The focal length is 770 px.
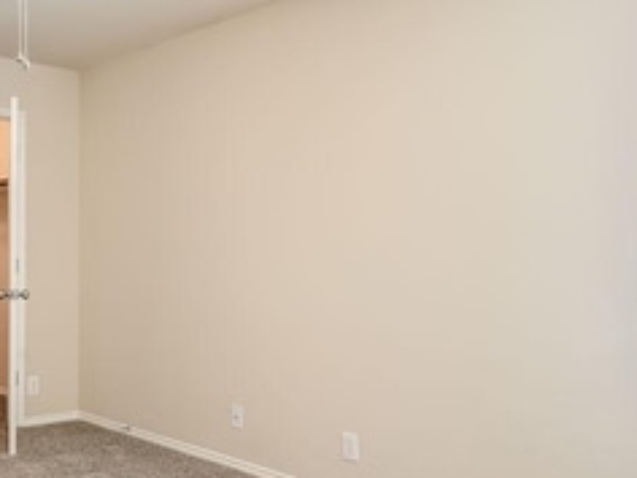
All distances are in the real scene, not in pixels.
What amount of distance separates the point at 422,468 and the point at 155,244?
83.2 inches

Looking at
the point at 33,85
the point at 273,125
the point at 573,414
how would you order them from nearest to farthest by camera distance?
the point at 573,414 < the point at 273,125 < the point at 33,85

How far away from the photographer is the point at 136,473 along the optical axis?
12.9 feet

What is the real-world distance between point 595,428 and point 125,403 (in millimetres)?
2871

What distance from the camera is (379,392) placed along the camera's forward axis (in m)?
3.62

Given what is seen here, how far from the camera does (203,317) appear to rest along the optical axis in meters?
4.41

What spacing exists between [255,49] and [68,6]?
1004mm

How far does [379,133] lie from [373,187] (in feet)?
0.79

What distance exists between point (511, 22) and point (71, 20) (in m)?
2.22

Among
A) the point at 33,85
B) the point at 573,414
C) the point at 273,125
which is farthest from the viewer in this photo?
the point at 33,85

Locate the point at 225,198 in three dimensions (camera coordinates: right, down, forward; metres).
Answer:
(-0.54, -0.23, 4.30)

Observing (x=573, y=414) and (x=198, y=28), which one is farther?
(x=198, y=28)

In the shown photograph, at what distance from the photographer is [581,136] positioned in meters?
3.09

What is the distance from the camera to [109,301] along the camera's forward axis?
4.98 metres

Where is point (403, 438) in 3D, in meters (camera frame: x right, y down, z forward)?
(0.34, 0.88, 3.53)

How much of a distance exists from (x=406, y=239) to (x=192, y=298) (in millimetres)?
1470

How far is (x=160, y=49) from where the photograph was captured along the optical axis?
467 centimetres

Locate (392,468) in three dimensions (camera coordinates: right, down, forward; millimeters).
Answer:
(295, 1021, 3556)

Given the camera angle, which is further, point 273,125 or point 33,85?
point 33,85

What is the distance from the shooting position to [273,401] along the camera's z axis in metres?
4.03

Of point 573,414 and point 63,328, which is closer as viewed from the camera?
point 573,414

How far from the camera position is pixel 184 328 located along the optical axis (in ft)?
14.8

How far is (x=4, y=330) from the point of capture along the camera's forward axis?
5791mm
